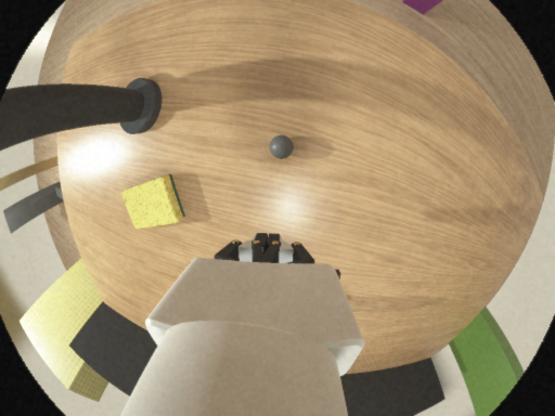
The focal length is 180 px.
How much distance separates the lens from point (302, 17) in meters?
0.15

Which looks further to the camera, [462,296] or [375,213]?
[462,296]

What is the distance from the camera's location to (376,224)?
0.823 ft

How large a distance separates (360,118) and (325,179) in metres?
0.09

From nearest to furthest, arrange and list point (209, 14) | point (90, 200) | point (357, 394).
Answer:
1. point (209, 14)
2. point (90, 200)
3. point (357, 394)

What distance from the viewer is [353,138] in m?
0.21

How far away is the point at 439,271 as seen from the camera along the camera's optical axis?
28.1 cm

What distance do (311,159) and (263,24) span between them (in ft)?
0.66

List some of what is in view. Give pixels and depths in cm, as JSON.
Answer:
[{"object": "ball", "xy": [281, 146], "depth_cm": 19.4}, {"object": "sponge", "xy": [154, 203], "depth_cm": 23.8}]

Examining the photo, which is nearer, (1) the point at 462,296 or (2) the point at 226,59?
(2) the point at 226,59

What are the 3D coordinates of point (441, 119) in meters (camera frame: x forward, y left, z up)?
(0.177, -0.248, 0.133)

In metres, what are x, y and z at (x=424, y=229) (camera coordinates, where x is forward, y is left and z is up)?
(0.247, -0.253, -0.036)

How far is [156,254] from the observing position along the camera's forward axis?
1.025 ft

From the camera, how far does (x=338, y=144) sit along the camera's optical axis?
213 mm

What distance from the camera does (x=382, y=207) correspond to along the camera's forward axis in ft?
0.79

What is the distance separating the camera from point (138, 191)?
0.23m

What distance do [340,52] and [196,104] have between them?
0.658 feet

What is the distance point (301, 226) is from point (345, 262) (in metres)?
0.10
